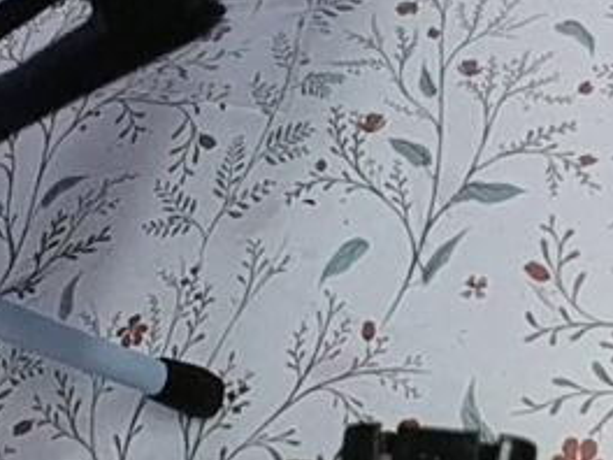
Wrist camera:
Along the viewing direction, how far away is the spot at pixel column 80, row 417 (cm)?
Answer: 31.0 centimetres.
What's the distance from my viewpoint to the spot at pixel column 103, row 458 (cm)?
Answer: 29.8 centimetres.
Which is closer: the spot at pixel column 518, row 342, the spot at pixel column 516, row 140?
Answer: The spot at pixel column 518, row 342.
How far is the spot at pixel column 409, row 163 from where the picture was taken (cm)?
Answer: 34.6 centimetres.
What's the distance from my viewpoint to the spot at pixel column 609, row 156 (cm)?
Answer: 32.6 centimetres.
camera to the spot at pixel column 114, row 275 distance pls
Measure in cm.
Answer: 34.6 centimetres.
Judging from the image, how far is the spot at pixel column 609, row 156 from the spot at pixel column 114, row 275 (cm)?
Answer: 22.4 centimetres.
Work out how far the spot at pixel column 409, row 163 is from the spot at pixel column 516, row 140. Measure in cm.
Answer: 4.9 centimetres.
